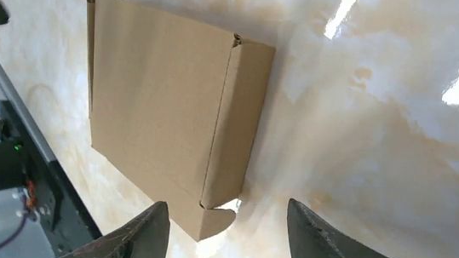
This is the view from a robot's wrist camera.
(1) Robot self-check: advance 0.1 meters in gripper direction; still short of the plain brown cardboard box @ 179,83?
Solution: No.
(2) Operator check: the plain brown cardboard box @ 179,83 left or right of TCP? Tell me briefly.
Solution: Easy: left.
